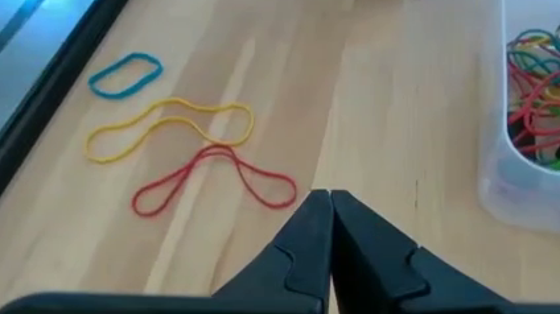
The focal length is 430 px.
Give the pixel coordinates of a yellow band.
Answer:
(171,118)

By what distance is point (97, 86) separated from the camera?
391mm

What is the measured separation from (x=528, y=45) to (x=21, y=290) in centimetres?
42.8

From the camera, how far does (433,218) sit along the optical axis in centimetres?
29.2

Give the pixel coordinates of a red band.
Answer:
(215, 148)

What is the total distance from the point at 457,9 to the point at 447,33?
0.04m

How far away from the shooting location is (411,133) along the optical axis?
1.085 feet

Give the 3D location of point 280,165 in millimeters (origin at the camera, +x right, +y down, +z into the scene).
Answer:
(0, 6, 327)

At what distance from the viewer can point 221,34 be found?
414 millimetres

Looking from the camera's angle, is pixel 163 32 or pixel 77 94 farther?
pixel 163 32

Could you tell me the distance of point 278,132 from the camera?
1.127ft

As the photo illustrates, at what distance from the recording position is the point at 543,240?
27.7 cm

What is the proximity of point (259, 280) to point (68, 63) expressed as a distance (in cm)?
39.3

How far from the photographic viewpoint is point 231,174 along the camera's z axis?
0.33m

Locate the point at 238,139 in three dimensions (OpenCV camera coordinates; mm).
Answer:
(-34, -15, 344)

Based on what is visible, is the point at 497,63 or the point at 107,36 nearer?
the point at 497,63

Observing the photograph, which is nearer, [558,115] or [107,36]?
[558,115]

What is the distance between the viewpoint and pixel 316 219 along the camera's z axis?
88 millimetres

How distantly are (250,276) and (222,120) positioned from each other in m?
0.30
